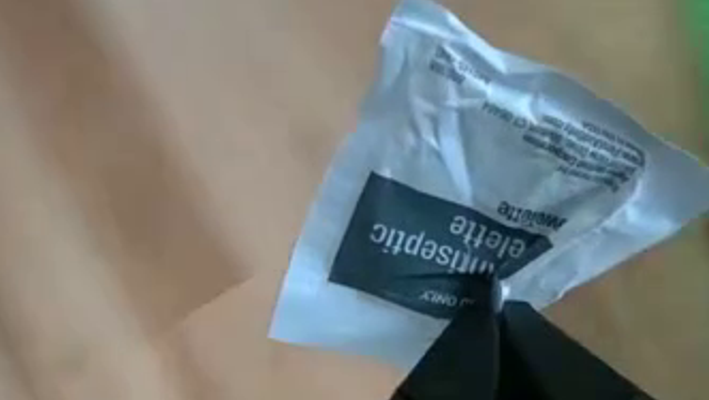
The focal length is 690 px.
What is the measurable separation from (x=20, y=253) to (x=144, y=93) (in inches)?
2.66

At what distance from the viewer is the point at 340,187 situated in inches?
4.02

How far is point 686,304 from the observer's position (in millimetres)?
222

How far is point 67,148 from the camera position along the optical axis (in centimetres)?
24.5

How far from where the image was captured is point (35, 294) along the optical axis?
0.24m

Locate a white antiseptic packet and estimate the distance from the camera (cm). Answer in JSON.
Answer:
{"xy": [468, 189], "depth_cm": 10.0}

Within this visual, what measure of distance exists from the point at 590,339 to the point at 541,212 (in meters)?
0.14

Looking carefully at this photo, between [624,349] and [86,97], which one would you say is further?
[86,97]

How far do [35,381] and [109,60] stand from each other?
11.0cm

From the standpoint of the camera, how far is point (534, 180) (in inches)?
3.90

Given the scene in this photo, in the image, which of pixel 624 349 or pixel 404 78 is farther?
pixel 624 349

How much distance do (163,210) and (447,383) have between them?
18.3 cm

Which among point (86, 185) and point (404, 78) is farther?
point (86, 185)

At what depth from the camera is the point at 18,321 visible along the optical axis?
0.24m

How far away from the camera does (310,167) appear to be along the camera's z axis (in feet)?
0.78

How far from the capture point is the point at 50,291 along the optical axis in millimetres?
243

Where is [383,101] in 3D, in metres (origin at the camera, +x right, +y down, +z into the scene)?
(0.004, -0.014, 0.099)

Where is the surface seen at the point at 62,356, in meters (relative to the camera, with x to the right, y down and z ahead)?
(-0.096, 0.052, 0.241)
